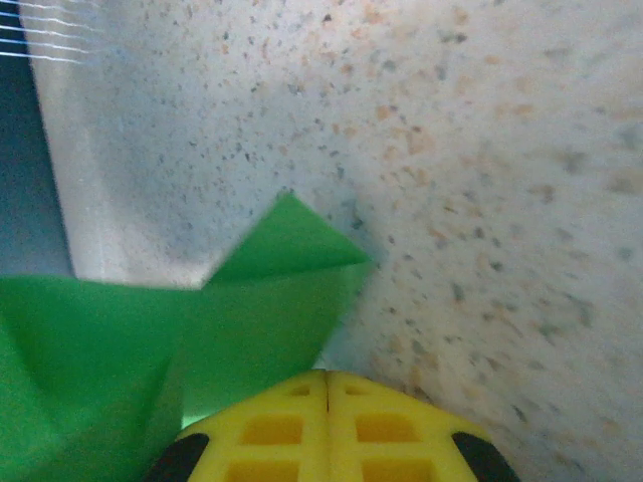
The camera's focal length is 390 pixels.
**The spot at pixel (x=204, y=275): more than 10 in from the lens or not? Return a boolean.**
false

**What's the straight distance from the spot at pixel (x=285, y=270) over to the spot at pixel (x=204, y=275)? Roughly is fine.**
The estimated distance from the spot at pixel (x=204, y=275) to the spot at pixel (x=285, y=270) is 4 in.

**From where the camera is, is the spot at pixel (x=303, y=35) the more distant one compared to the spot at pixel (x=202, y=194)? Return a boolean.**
false

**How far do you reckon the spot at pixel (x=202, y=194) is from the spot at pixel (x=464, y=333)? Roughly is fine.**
The spot at pixel (x=464, y=333) lies at a distance from the spot at pixel (x=202, y=194) of about 4 in.

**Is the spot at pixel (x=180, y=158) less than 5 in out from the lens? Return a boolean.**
false

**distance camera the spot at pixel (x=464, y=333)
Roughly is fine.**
From the look of it, the spot at pixel (x=464, y=333) is 3 in from the camera.

